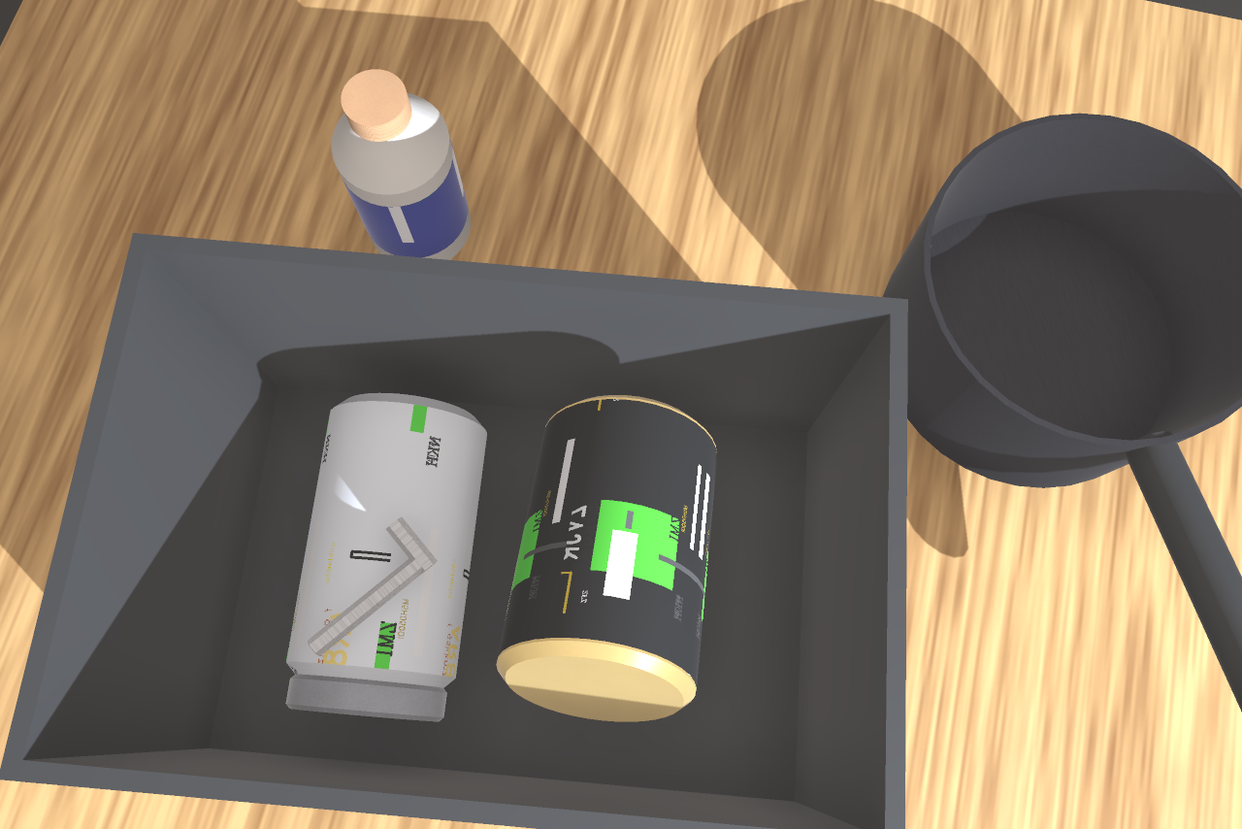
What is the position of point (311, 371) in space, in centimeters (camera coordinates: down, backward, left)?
(-2.2, -52.2, 15.8)

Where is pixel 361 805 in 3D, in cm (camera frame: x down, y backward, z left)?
(12.9, -33.7, 8.6)

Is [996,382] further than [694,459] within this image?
Yes

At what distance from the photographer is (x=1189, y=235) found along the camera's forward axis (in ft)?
1.75

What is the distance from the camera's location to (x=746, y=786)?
0.50 m

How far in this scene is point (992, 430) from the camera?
49.0 cm

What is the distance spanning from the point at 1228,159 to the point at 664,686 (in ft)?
1.61

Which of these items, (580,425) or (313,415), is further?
(313,415)

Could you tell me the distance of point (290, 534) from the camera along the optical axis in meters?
0.53

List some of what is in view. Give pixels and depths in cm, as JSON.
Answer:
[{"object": "jar", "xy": [356, 551], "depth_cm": 45.2}, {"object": "hex key", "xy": [380, 590], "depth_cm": 44.1}]

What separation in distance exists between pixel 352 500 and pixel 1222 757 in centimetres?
44.2

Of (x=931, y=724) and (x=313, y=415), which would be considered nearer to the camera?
(x=931, y=724)

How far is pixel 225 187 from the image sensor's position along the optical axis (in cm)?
59.1

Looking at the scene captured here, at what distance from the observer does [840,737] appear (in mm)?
412

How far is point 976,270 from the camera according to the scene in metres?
0.58

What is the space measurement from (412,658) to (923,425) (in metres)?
0.29

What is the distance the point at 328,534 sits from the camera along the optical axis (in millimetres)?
460

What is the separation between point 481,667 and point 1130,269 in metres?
0.42
